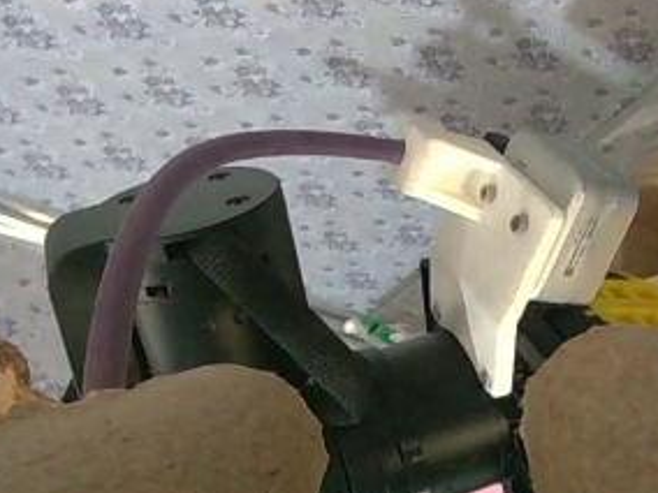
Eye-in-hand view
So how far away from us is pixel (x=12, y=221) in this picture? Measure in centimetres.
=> 102.2
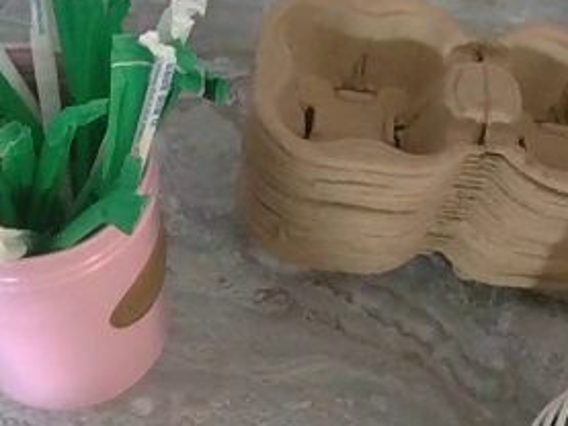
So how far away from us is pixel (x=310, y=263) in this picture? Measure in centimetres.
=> 42.1
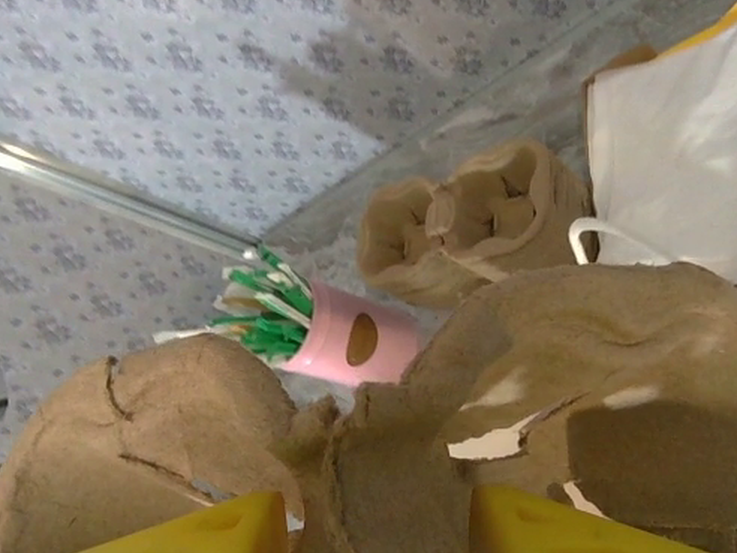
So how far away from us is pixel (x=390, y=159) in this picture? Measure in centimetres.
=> 85.1
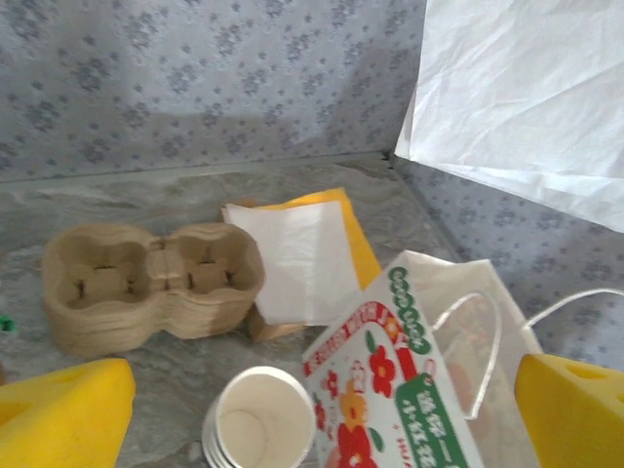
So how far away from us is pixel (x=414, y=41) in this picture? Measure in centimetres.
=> 71.0
